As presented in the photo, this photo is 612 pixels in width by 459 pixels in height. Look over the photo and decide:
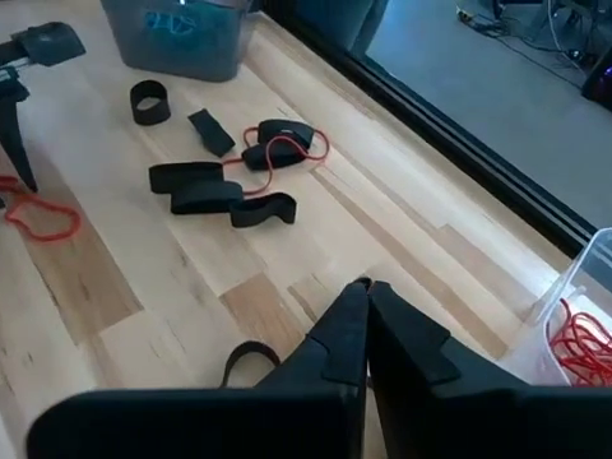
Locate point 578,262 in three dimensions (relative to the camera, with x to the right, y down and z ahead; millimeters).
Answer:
(171, 20, 248)

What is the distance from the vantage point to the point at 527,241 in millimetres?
363

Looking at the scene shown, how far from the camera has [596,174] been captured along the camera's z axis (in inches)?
73.80

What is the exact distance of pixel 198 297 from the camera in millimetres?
290

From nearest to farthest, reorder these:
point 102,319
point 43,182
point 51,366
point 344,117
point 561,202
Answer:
point 51,366 < point 102,319 < point 43,182 < point 344,117 < point 561,202

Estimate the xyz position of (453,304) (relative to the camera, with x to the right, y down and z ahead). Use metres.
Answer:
(0.114, 0.058, 0.313)

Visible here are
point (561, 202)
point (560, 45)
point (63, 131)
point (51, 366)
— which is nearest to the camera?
point (51, 366)

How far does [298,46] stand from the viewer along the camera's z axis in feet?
1.714

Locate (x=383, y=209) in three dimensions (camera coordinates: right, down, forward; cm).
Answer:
(6.9, -1.8, 36.5)

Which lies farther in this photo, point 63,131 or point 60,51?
point 63,131

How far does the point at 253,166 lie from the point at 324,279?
0.126m

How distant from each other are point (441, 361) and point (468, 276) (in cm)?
29.1

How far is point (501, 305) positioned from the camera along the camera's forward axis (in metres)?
0.317

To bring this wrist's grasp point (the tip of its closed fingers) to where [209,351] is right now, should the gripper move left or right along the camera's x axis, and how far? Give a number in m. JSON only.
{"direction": "left", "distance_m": 0.078}

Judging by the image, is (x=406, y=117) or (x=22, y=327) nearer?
(x=22, y=327)

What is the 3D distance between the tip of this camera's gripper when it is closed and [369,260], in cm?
22.3

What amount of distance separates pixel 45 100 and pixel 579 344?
1.647 ft

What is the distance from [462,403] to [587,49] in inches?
132.45

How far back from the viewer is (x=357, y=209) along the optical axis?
0.362 metres

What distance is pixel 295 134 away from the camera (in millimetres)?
383

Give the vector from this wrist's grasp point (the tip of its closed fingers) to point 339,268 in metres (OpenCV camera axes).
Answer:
(0.009, 0.012, 0.212)

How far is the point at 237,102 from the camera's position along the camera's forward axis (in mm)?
435

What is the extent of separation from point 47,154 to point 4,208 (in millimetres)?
61

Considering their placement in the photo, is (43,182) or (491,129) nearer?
(43,182)

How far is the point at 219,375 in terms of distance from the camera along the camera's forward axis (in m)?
0.259

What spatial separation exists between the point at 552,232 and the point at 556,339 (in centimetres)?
11.2

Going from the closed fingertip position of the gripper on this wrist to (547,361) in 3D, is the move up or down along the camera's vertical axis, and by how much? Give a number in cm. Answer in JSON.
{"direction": "down", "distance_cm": 5.4}
